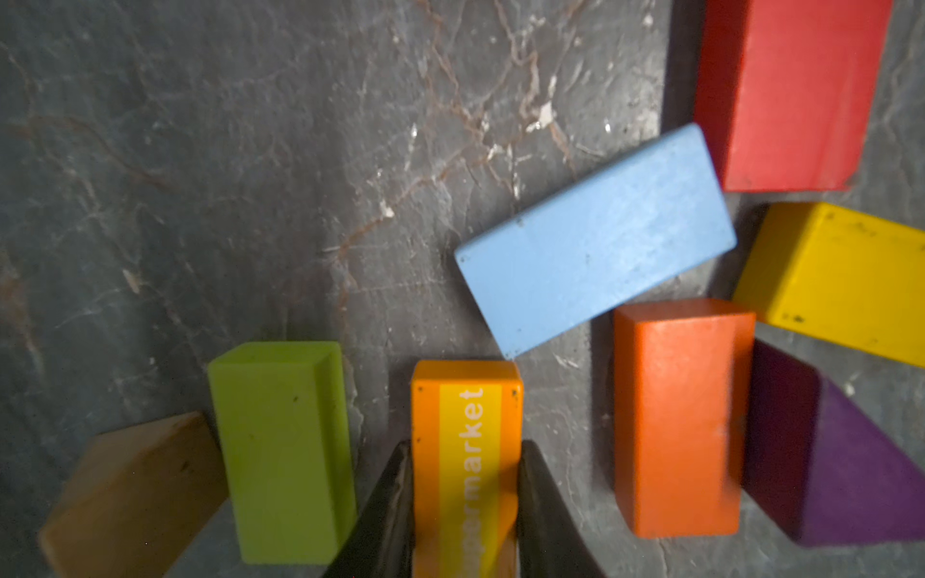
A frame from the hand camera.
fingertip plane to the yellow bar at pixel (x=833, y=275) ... 0.2 inches.
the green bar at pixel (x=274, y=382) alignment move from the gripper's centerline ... Left 2.0 inches, up 1.1 inches.
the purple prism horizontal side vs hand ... Right.
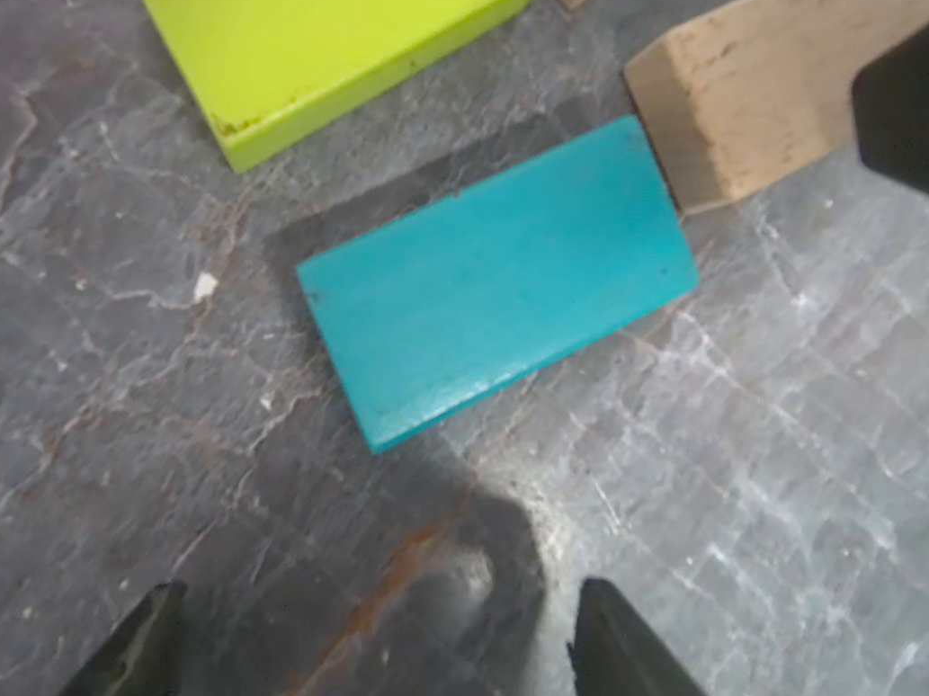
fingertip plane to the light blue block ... 1.0 inches.
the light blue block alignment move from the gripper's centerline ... Right 0.9 inches, up 1.8 inches.
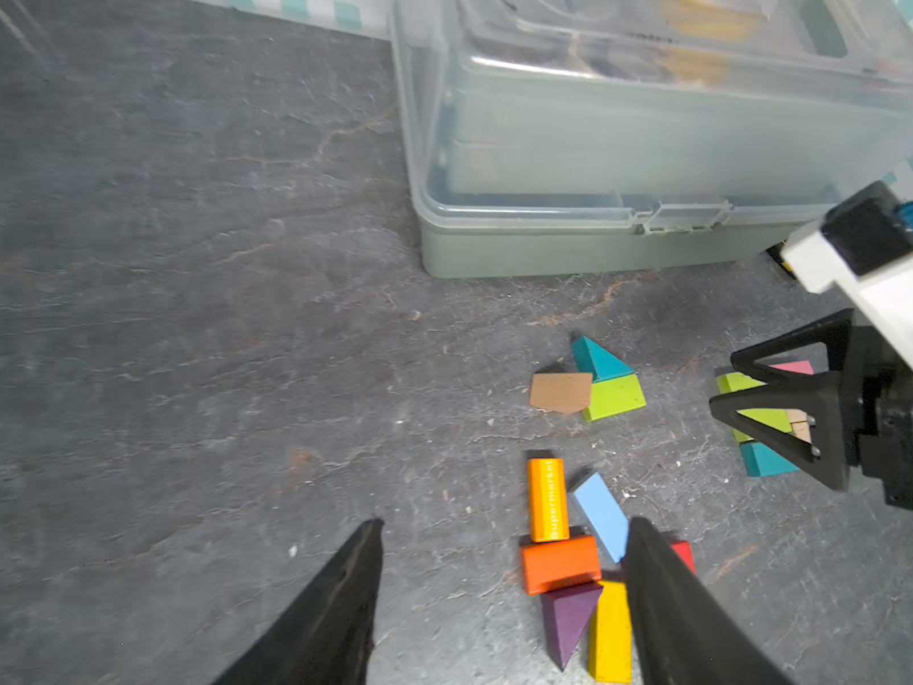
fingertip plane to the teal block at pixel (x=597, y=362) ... 9.3 inches.
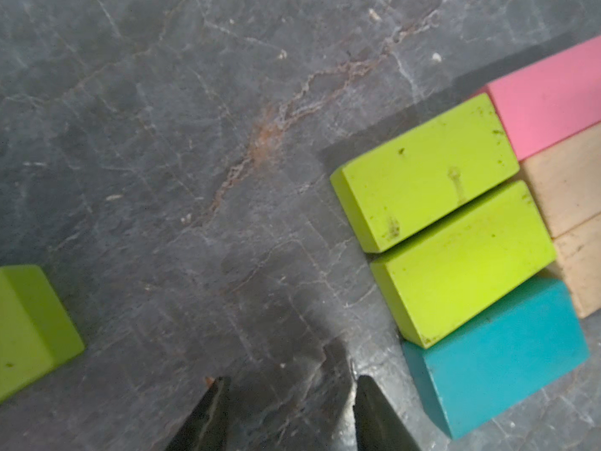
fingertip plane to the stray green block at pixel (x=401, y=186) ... 1.1 inches.
